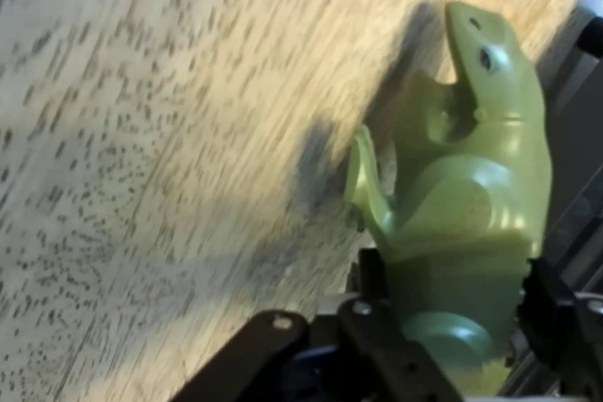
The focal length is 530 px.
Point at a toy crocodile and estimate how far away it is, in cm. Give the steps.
Pixel: (458, 224)
Endpoints: (347, 180), (546, 211)
Apparent size = √((546 - 347)² + (211 - 180)²) = 201 px
Real size ≈ 5.5 cm
Depth = focal length · real size / apparent size = 530 · 5.5 / 201 = 14.5 cm
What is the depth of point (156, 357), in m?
0.177
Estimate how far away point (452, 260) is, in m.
0.139
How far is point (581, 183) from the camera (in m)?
0.205
